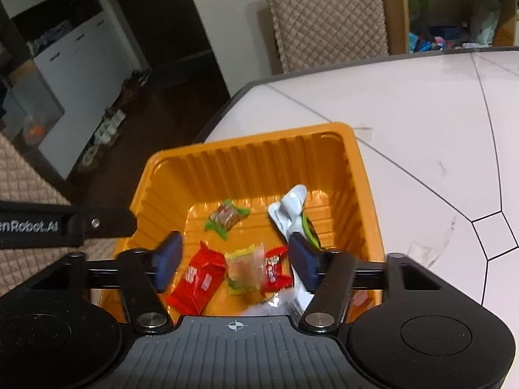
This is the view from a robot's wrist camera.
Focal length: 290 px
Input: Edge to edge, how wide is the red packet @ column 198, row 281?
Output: 1.3 inches wide.
